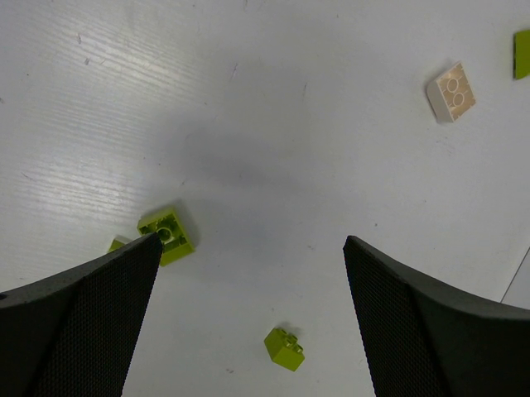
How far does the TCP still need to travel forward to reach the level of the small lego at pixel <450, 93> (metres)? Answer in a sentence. Only counting the approach direction, the small lego at pixel <450, 93> is forward of the fingertip plane by 0.193 m.
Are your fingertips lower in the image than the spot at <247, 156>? Yes.
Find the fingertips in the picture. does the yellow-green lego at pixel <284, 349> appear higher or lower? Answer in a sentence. The yellow-green lego at pixel <284, 349> is lower in the picture.
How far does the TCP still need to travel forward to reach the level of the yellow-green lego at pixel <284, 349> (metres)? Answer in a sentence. Only counting the approach direction, the yellow-green lego at pixel <284, 349> is forward of the fingertip plane by 0.009 m.
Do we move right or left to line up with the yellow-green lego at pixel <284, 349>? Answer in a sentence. With respect to the fingers, the yellow-green lego at pixel <284, 349> is located on the right.
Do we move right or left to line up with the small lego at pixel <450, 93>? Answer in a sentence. With the gripper as reference, the small lego at pixel <450, 93> sits to the right.
